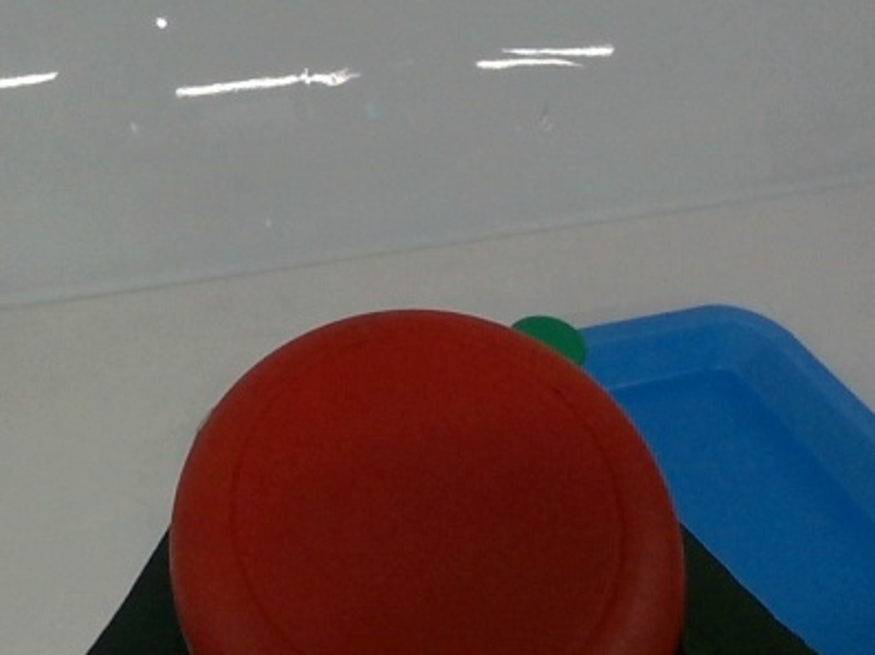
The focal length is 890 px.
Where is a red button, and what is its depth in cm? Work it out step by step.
Pixel: (429, 526)
Opposite edges: (172, 522), (678, 522)
Size in pixels = 678 - 172 = 506 px
Actual size ≈ 3.9 cm
Distance = focal length * actual size / size in pixels = 890 * 3.9 / 506 = 6.9 cm
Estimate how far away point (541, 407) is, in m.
0.072
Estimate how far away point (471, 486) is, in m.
0.068
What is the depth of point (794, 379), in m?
0.488
